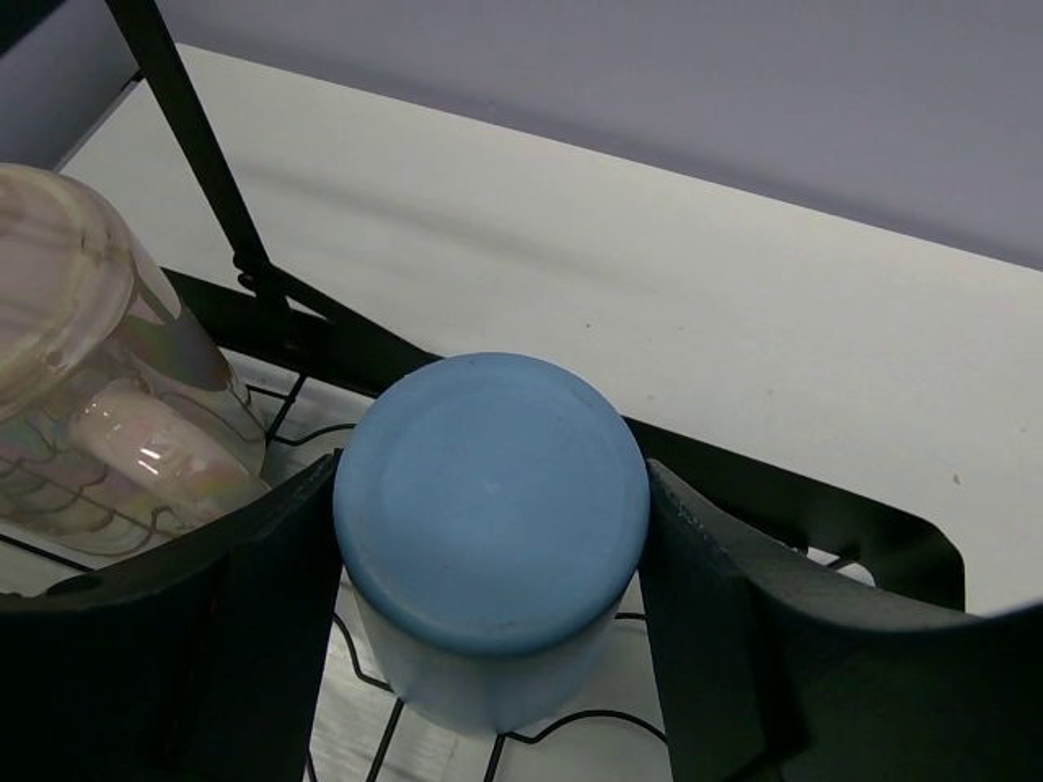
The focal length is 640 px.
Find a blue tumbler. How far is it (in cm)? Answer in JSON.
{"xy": [491, 492], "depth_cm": 11.8}
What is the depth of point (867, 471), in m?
0.295
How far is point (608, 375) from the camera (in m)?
0.311
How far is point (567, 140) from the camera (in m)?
0.394
